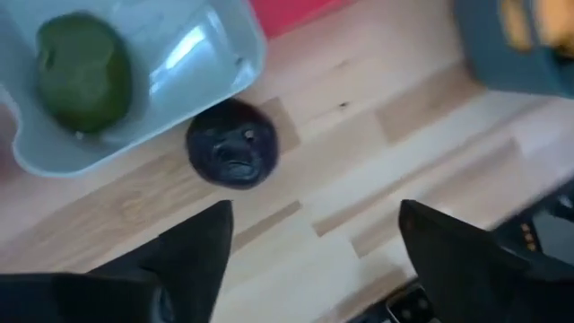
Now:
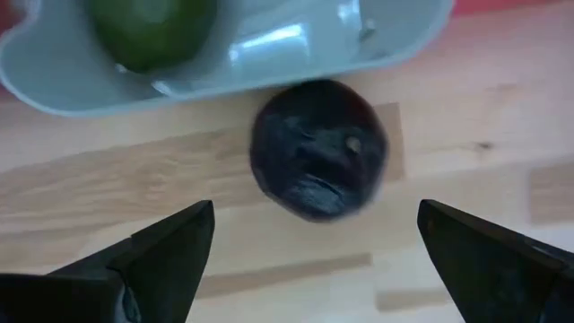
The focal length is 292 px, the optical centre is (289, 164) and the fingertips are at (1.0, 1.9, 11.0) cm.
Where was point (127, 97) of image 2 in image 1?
[91, 152]
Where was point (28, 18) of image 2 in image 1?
[18, 123]
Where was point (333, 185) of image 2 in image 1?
[245, 161]
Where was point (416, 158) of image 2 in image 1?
[303, 126]
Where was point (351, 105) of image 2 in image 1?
[241, 110]
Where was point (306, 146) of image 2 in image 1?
[222, 145]
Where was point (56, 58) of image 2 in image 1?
[44, 142]
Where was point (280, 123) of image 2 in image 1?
[201, 136]
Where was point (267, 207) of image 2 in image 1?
[217, 194]
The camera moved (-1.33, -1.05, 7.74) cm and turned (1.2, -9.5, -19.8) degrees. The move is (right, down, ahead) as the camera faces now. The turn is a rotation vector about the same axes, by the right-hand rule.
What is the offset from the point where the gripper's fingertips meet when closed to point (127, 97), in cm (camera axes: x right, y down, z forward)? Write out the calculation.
Same point in image 1: (91, 152)
Lens distortion: small
With the camera's turn undone = (91, 152) rotated by (-1.2, 9.5, 19.8) degrees = (168, 106)
Parallax in x = 168 - 127 = 41 px
Pixels from centre = 168 - 289 = -121 px
Depth = (focal length * move right - pixels from centre * move ahead) / parallax = (292 * (-1.33) - (-121) * 7.74) / 41 = (-388.36 - (-936.54)) / 41 = 548.18 / 41 = 13.4 cm
Right of the camera = (x - centre x) * depth / focal length = (127 - 289) * 13.4 / 292 = -7.4 cm
Down from the camera = (y - centre y) * depth / focal length = (97 - 164) * 13.4 / 292 = -3.1 cm
From the fingertips = (right, down, depth) - fingertips = (-7.4, -3.1, 13.4) - (1.0, 1.9, 11.0) = (-8.4, -5.0, 2.4) cm
If I closed now, would that point be between the fingertips? no
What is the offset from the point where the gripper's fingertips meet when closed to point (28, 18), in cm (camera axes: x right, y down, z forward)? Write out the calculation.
Same point in image 1: (18, 123)
Lens distortion: small
With the camera's turn undone = (18, 123) rotated by (-1.2, 9.5, 19.8) degrees = (121, 63)
Parallax in x = 121 - 28 = 93 px
Pixels from centre = 121 - 289 = -168 px
Depth = (focal length * move right - pixels from centre * move ahead) / parallax = (292 * (-1.33) - (-168) * 7.74) / 93 = (-388.36 - (-1300.32)) / 93 = 911.96 / 93 = 9.8 cm
Right of the camera ~ -8.9 cm
Down from the camera ~ -5.0 cm
From the fingertips = (right, down, depth) - fingertips = (-8.9, -5.0, 9.8) - (1.0, 1.9, 11.0) = (-9.9, -6.9, -1.2) cm
If I closed now, would that point be between the fingertips? no
